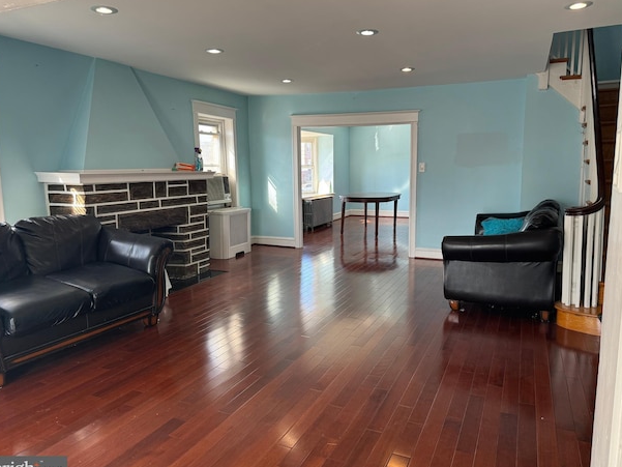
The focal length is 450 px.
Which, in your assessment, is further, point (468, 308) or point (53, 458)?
point (468, 308)

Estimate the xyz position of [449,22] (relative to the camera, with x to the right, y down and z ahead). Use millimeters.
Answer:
(1035, -1576, 3342)

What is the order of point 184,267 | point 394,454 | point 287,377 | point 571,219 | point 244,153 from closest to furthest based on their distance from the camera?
point 394,454 < point 287,377 < point 571,219 < point 184,267 < point 244,153

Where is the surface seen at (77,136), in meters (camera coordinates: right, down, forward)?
(-2.25, -0.93, 4.36)

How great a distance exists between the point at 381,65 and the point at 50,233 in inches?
139

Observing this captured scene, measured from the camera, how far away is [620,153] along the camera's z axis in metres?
0.78

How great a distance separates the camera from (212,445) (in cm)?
211

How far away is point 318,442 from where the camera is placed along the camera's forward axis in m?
2.13

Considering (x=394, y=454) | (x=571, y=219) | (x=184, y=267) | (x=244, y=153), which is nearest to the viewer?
(x=394, y=454)

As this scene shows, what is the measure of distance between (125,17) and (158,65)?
1589 millimetres

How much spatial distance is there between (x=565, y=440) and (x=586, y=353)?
1.18 metres

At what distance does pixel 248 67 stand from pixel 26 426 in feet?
12.6

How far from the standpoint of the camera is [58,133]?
14.0 feet

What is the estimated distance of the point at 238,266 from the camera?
591 centimetres

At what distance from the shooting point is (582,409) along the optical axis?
2.36m

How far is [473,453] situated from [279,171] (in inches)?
217

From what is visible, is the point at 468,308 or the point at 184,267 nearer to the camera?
the point at 468,308

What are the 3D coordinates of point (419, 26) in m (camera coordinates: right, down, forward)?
(0.83, -1.59, 3.44)

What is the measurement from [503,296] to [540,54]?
2416 millimetres

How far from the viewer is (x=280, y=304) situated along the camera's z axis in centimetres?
424

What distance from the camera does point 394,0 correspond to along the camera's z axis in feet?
9.52

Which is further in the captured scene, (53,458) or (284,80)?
(284,80)

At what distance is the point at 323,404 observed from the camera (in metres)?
2.47
